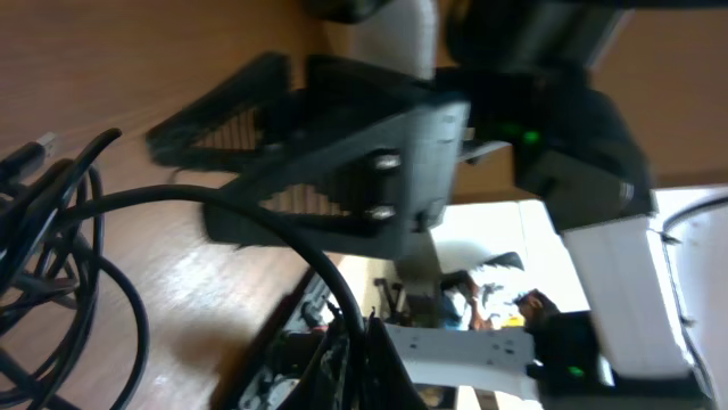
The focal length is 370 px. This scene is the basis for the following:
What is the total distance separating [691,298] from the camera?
8.295 feet

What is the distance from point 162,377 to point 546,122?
439mm

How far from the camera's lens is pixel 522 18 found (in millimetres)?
177

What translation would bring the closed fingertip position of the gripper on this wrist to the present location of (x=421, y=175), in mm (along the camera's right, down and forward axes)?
(23, -45, 47)

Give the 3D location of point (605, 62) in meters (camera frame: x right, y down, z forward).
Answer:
(0.437, -0.260, 0.663)

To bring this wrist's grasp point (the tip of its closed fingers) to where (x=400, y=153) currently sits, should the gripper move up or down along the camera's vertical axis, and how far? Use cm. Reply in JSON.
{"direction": "up", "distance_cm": 5.2}

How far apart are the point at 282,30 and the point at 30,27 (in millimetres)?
414

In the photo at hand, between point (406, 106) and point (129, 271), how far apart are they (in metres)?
0.374

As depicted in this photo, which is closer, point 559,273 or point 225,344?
point 225,344

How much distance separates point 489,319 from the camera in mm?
2733

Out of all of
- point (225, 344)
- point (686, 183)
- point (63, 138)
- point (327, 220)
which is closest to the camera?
point (327, 220)

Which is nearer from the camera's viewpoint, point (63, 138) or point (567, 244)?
point (567, 244)

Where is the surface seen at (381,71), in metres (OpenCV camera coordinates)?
(0.007, -0.058, 0.160)

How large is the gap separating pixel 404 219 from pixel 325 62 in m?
0.085

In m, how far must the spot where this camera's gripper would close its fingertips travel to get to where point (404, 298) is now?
3.074

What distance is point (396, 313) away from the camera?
2956mm

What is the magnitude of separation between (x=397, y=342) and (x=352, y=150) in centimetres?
36.6

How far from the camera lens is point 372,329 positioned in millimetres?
83

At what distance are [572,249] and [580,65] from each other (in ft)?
0.411

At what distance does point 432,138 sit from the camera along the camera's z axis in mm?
138

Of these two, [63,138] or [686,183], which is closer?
[63,138]

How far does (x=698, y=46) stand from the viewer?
60.0cm

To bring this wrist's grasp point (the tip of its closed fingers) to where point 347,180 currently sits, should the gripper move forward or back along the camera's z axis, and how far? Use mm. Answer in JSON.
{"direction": "forward", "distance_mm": 44}

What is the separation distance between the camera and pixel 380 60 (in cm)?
16.7

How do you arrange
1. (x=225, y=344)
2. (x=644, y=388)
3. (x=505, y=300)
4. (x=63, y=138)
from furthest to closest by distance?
1. (x=505, y=300)
2. (x=225, y=344)
3. (x=63, y=138)
4. (x=644, y=388)

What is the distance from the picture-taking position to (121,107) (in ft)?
1.283

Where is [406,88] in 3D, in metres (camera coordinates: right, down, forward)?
(0.016, -0.044, 0.139)
